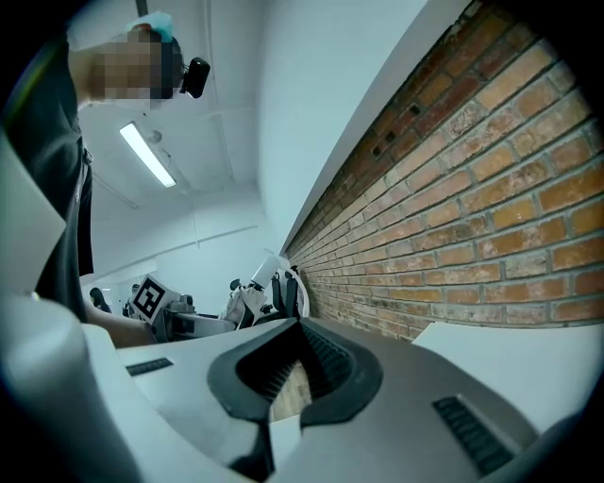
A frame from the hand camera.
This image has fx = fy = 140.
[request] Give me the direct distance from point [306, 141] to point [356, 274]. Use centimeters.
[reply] Just about 73.2 cm.
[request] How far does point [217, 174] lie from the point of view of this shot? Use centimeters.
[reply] About 231.2 cm from the camera.
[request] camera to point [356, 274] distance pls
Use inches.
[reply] I'd say 29.6 in.
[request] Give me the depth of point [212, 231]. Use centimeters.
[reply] Its depth is about 238.2 cm.
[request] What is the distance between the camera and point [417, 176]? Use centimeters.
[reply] Point [417, 176] sits about 32.6 cm away.
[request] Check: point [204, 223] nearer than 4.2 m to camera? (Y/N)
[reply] Y
